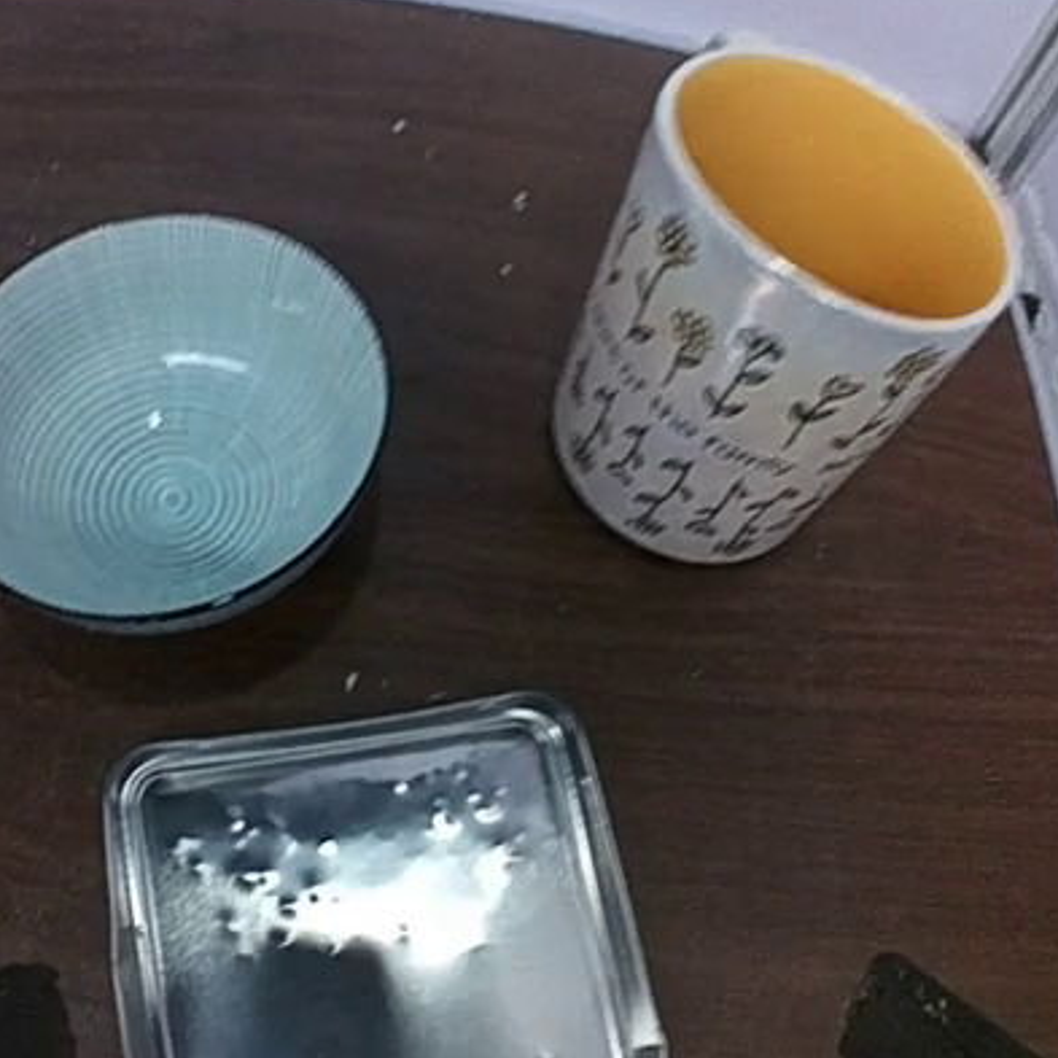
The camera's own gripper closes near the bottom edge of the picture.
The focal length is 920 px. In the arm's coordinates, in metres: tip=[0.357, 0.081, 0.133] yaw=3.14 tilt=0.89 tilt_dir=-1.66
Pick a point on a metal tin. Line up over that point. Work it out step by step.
Metal tin: pixel (380, 975)
Where the gripper would land: (397, 999)
Error right in the image ≈ -0.004 m
Error up in the image ≈ 0.006 m
Image right, in the arm's axes = (cos(yaw), sin(yaw)) = (cos(3.14), sin(3.14)) = (-1.000, 0.002)
Image up, in the arm's axes = (-sin(yaw), cos(yaw)) = (-0.002, -1.000)
Move = error right × image right + error up × image up = -0.004 × (-1.000, 0.002) + 0.006 × (-0.002, -1.000) = (0.004, -0.006) m
New position = tip + move = (0.357, 0.081) + (0.004, -0.006) = (0.361, 0.075) m
Distance to move = √(0.004² + (-0.006)²) = 0.007 m
Lined up already (within 0.02 m)? 0.007 < 0.02, so yes
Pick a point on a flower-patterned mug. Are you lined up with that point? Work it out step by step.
Flower-patterned mug: pixel (776, 343)
Where the gripper would land: (397, 999)
Error right in the image ≈ 0.068 m
Error up in the image ≈ 0.117 m
Image right, in the arm's axes = (cos(yaw), sin(yaw)) = (cos(3.14), sin(3.14)) = (-1.000, 0.002)
Image up, in the arm's axes = (-sin(yaw), cos(yaw)) = (-0.002, -1.000)
Move = error right × image right + error up × image up = 0.068 × (-1.000, 0.002) + 0.117 × (-0.002, -1.000) = (-0.068, -0.117) m
New position = tip + move = (0.357, 0.081) + (-0.068, -0.117) = (0.289, -0.036) m
Distance to move = √((-0.068)² + (-0.117)²) = 0.135 m
Lined up (within 0.02 m)? 0.135 ≥ 0.02, so no
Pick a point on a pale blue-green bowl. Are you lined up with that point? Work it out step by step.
Pale blue-green bowl: pixel (160, 410)
Where the gripper would land: (397, 999)
Error right in the image ≈ -0.068 m
Error up in the image ≈ 0.150 m
Image right, in the arm's axes = (cos(yaw), sin(yaw)) = (cos(3.14), sin(3.14)) = (-1.000, 0.002)
Image up, in the arm's axes = (-sin(yaw), cos(yaw)) = (-0.002, -1.000)
Move = error right × image right + error up × image up = -0.068 × (-1.000, 0.002) + 0.150 × (-0.002, -1.000) = (0.068, -0.150) m
New position = tip + move = (0.357, 0.081) + (0.068, -0.150) = (0.425, -0.069) m
Distance to move = √(0.068² + (-0.150)²) = 0.165 m
Lined up (within 0.02 m)? 0.165 ≥ 0.02, so no
